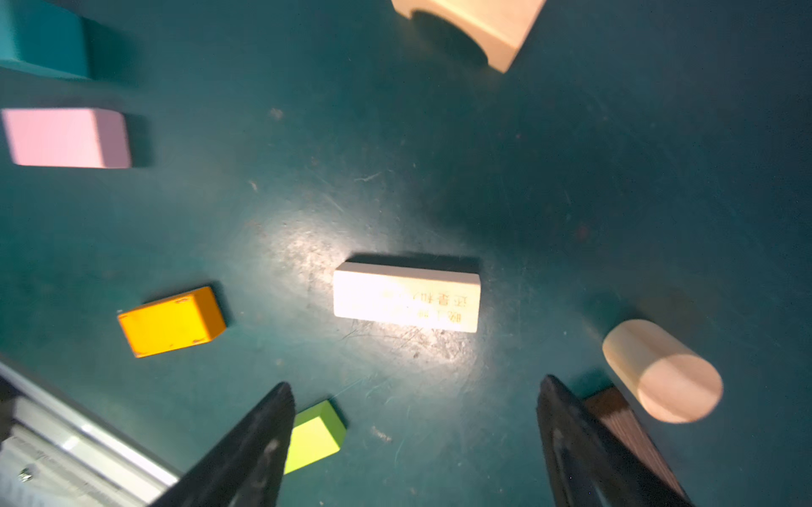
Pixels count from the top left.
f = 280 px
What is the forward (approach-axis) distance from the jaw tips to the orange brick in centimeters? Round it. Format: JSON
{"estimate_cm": 7}
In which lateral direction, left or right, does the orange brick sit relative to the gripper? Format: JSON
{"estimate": "left"}
